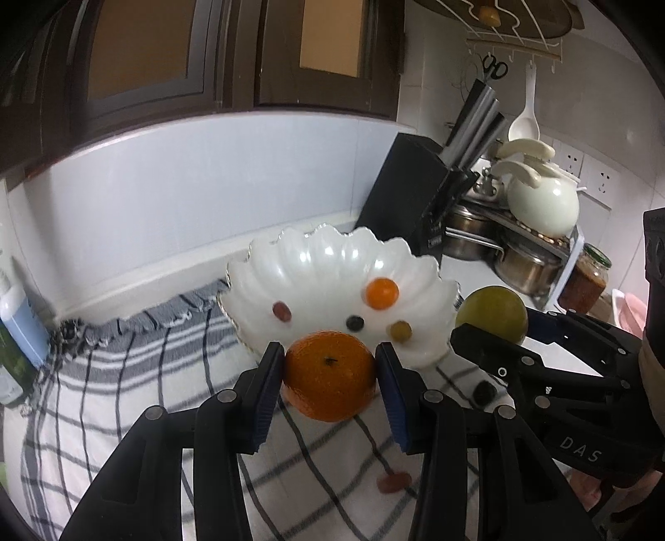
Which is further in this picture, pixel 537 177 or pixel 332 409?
pixel 537 177

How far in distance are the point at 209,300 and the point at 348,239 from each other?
23.2 cm

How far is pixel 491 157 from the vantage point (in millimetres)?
380

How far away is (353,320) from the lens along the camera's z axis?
30.5 centimetres

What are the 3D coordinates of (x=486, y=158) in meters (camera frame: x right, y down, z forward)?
(0.305, -0.242, 0.388)

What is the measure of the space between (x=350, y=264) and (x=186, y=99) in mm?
417

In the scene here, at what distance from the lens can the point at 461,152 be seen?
10.86 inches

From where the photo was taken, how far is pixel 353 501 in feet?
0.50

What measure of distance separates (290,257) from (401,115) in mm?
455

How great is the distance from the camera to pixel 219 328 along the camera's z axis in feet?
0.98

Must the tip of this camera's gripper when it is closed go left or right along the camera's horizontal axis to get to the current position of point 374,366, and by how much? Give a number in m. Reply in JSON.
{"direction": "right", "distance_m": 0.021}

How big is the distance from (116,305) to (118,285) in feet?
0.10

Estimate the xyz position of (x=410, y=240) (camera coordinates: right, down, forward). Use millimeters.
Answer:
(126, -67, 383)

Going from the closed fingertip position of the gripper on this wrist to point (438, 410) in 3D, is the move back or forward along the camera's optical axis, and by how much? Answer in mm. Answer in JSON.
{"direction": "back", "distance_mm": 63}

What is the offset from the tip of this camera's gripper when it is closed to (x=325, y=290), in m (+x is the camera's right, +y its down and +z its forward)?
(-0.006, -0.024, 0.237)

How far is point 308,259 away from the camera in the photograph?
15.23 inches

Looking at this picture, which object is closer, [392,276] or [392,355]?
[392,355]

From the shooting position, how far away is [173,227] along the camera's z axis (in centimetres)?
30.7

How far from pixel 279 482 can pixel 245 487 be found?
0.099 ft

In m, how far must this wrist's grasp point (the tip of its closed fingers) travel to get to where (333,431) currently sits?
0.13

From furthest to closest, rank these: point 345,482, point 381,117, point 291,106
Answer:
1. point 381,117
2. point 291,106
3. point 345,482

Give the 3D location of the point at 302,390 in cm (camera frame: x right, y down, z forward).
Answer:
(-1.2, 4.6, 10.2)

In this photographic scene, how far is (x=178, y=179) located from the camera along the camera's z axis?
0.28 m

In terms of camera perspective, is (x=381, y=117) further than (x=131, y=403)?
Yes

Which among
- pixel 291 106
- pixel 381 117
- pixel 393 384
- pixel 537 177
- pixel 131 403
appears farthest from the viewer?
pixel 381 117

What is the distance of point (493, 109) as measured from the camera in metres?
0.23

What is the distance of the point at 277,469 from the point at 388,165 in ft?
1.37
